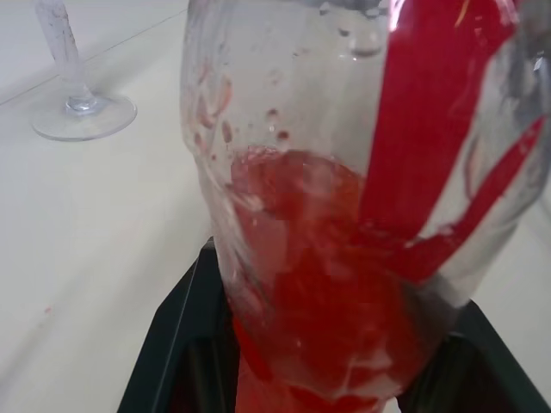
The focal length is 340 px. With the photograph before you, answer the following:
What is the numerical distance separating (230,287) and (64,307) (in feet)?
0.391

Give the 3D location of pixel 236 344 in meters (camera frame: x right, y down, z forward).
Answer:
(-0.008, 0.028, 0.069)

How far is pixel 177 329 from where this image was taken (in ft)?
0.200

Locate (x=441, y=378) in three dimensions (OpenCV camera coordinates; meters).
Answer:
(0.033, 0.034, 0.068)

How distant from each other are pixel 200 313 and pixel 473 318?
56 mm

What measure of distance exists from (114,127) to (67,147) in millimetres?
35

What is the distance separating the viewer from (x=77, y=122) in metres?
0.251

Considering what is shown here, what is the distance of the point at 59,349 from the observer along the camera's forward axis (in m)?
0.138

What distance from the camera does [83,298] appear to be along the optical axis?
152 millimetres

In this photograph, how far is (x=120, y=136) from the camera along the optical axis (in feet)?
0.811

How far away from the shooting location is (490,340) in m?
0.066

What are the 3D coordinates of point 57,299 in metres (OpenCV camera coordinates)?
(-0.099, 0.041, 0.151)

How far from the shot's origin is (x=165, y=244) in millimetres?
176

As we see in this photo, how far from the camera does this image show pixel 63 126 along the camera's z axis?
0.247 meters

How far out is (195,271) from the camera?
7.1 cm

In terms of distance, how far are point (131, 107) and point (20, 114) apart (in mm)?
84
